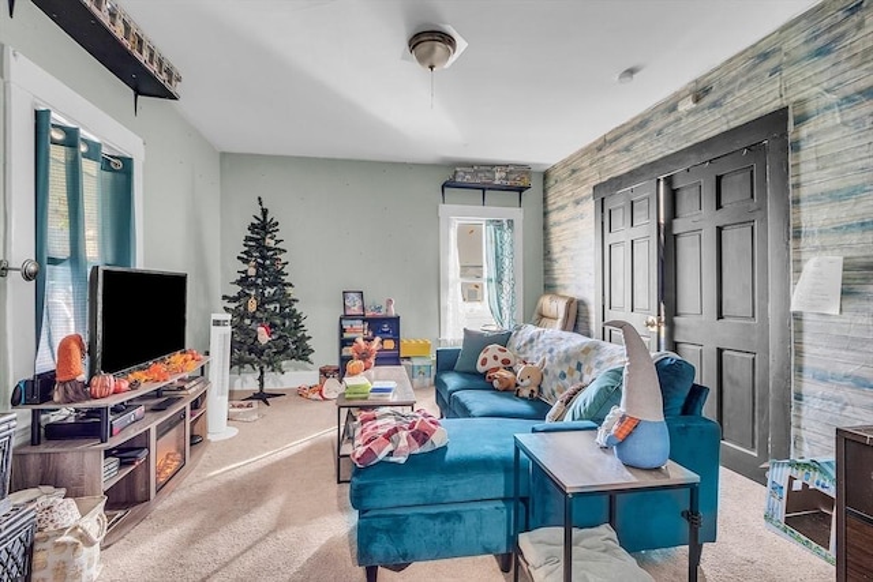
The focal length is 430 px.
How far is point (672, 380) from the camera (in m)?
1.880
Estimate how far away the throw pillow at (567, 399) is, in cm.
219.9
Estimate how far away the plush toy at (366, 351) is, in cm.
343.2
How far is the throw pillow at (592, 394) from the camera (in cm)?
192.2
